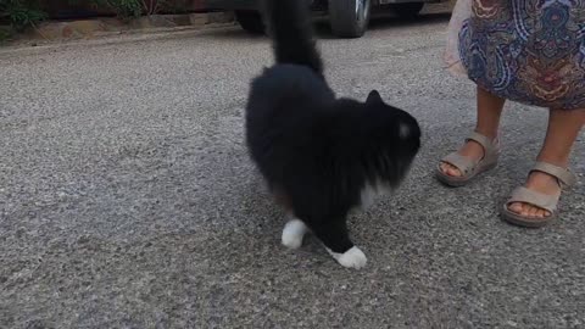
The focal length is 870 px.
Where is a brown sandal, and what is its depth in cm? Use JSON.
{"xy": [539, 198], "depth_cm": 202.2}
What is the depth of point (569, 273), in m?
1.817
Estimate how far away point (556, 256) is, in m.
1.878
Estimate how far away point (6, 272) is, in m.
1.863
